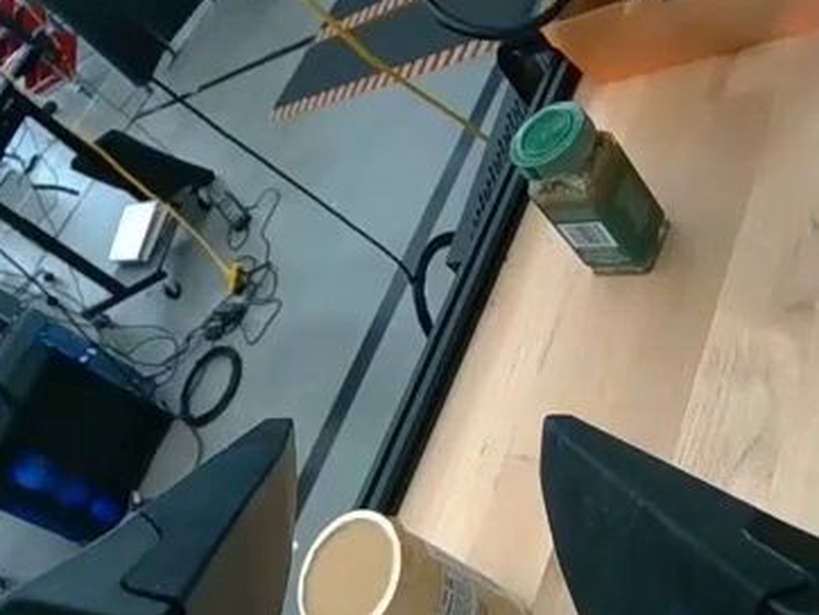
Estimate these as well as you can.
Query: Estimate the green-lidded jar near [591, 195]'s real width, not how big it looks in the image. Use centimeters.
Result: Approx. 5.2 cm
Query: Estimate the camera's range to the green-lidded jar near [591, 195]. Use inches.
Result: Approx. 15.6 in
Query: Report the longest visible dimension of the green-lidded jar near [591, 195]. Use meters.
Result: Approx. 0.116 m
